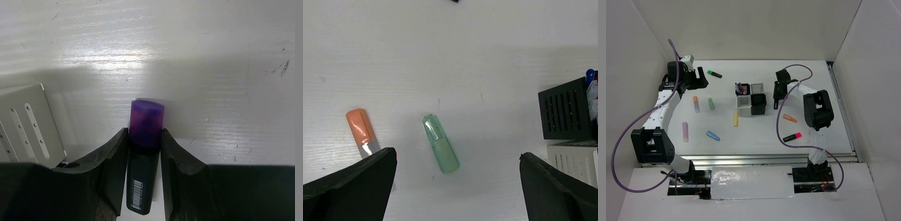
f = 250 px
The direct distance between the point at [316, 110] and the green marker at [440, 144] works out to 166 millimeters.
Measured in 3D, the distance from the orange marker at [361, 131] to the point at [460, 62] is 167 millimeters.
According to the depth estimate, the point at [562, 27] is 406 millimeters from the camera.
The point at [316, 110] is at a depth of 329 millimeters.
